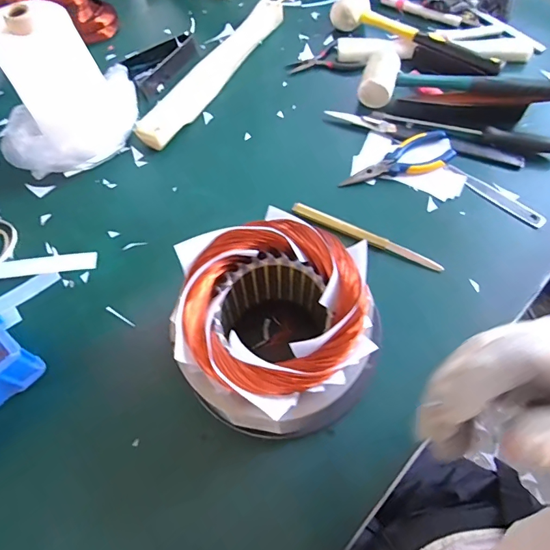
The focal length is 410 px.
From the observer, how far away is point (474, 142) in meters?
0.52

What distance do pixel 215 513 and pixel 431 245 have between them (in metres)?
0.35

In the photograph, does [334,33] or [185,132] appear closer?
[185,132]

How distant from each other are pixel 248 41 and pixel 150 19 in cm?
20.1

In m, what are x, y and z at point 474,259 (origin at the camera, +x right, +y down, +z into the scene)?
(0.232, -0.019, 0.458)

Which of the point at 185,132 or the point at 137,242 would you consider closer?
the point at 137,242

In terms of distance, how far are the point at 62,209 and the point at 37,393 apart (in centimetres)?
21.8

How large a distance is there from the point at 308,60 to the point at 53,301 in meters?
0.49

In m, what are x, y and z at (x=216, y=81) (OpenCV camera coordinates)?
(-0.086, -0.291, 0.597)

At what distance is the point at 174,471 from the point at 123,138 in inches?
15.64

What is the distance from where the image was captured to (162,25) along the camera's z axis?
68.4 cm

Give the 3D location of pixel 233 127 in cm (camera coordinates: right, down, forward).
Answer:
(-5.7, -20.8, 56.3)

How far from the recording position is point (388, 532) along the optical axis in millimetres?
481

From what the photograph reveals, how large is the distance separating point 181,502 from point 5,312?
0.26 m

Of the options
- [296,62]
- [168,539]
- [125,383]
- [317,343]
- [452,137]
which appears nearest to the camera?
[317,343]

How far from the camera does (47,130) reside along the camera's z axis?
509mm

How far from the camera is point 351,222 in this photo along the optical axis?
0.48 m

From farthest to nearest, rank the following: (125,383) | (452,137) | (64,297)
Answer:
(452,137), (64,297), (125,383)

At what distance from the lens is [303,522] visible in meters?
0.42

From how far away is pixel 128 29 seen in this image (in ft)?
2.27

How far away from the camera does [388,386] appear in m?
0.43

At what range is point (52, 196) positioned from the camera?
0.53m
